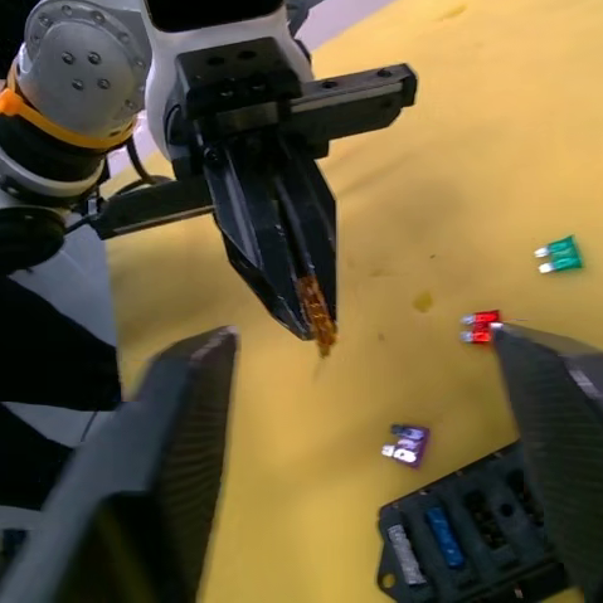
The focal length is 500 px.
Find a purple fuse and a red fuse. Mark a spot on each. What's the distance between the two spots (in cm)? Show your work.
Purple fuse: at (407, 443), depth: about 22.0 cm
Red fuse: at (481, 327), depth: about 23.8 cm
Offset in the image plane: about 6.4 cm
Depth offset = 23.8 - 22.0 = 1.8 cm
Distance = sqrt(offset in the image plane^2 + depth offset^2) = sqrt(6.4^2 + 1.8^2) = 6.6 cm
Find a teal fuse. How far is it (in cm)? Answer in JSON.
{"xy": [559, 254], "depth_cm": 24.5}
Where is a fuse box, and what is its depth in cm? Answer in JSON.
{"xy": [473, 534], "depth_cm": 17.1}
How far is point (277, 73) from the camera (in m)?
0.16
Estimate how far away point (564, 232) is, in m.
0.26
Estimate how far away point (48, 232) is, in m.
0.30
